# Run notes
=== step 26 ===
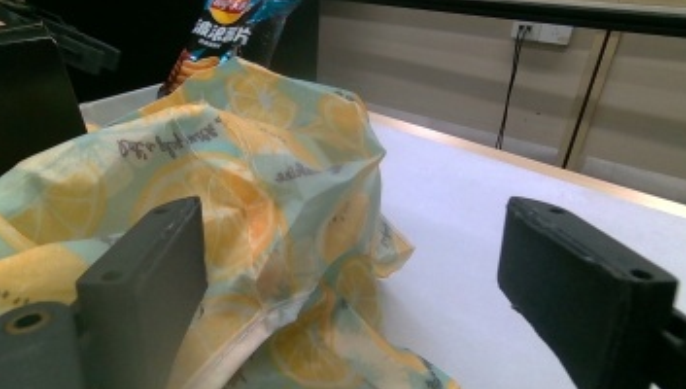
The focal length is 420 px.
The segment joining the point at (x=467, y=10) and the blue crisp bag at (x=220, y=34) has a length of eighty-four centimetres.
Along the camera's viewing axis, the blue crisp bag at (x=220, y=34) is fifty-three centimetres out.
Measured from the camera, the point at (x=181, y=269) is eight centimetres away.
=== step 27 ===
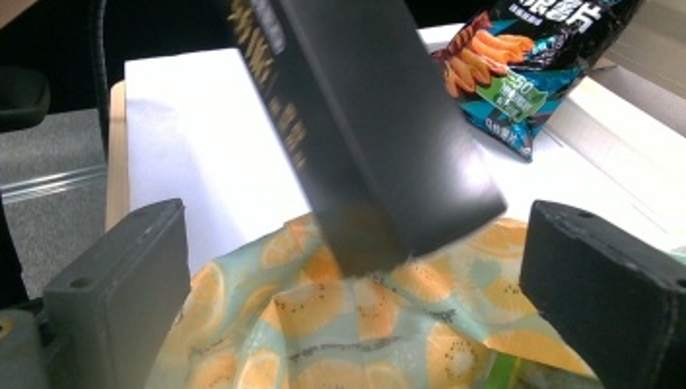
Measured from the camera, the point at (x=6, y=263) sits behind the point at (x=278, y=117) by twenty-nine centimetres.
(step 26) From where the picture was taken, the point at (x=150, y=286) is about six centimetres away.
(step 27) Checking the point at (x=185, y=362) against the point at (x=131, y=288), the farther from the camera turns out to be the point at (x=185, y=362).
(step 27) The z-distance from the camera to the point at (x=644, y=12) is one hundred forty centimetres.
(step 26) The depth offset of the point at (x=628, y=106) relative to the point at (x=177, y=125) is one hundred nineteen centimetres.
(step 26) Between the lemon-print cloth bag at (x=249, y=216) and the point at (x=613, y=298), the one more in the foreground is the point at (x=613, y=298).
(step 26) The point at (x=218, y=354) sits eleven centimetres from the camera.
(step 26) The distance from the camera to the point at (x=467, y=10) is one hundred sixteen centimetres.
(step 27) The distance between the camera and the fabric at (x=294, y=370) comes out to nineteen centimetres.
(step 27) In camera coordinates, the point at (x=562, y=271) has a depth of nine centimetres.
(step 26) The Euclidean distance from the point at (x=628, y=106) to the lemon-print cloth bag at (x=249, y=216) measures one hundred fifty-two centimetres.
